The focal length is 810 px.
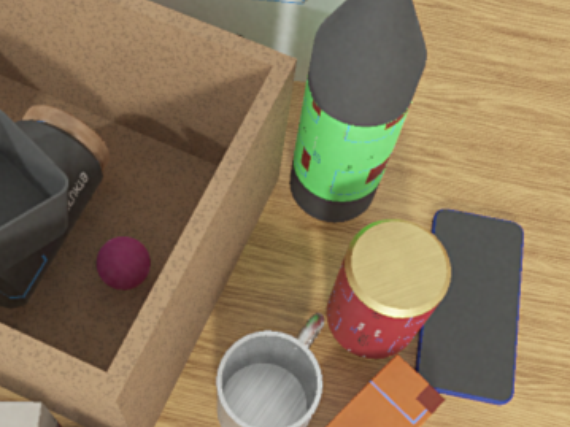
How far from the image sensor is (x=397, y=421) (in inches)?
23.01

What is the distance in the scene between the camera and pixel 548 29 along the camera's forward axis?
805 mm

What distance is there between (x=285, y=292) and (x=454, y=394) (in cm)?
15.6

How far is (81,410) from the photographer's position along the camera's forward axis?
52.9 cm

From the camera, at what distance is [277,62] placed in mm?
553

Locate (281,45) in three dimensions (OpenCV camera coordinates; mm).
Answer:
(-3, -146, 710)

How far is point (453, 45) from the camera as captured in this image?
78.8 cm

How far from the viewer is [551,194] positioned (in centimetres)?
72.2

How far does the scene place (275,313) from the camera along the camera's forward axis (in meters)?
0.652

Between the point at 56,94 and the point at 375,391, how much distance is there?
0.381 meters

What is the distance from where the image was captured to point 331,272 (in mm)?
672

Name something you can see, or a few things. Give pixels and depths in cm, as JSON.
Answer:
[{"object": "phone", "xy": [475, 310], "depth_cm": 65.8}, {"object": "ball", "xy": [123, 262], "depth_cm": 61.3}]

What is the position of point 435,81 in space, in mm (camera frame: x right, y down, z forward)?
(141, -123, 767)
